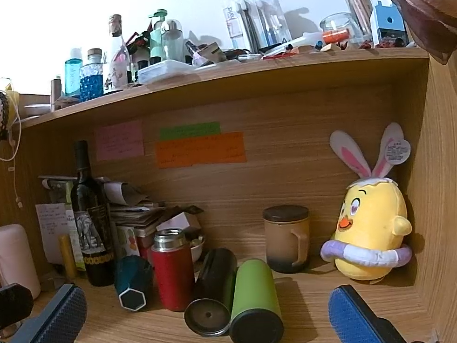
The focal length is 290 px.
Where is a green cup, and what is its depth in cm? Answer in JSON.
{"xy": [257, 328], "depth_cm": 31.9}
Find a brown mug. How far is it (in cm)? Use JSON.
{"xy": [285, 222], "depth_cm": 50.7}
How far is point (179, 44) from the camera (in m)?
0.49
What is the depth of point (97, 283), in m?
0.56
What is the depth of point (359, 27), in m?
0.39
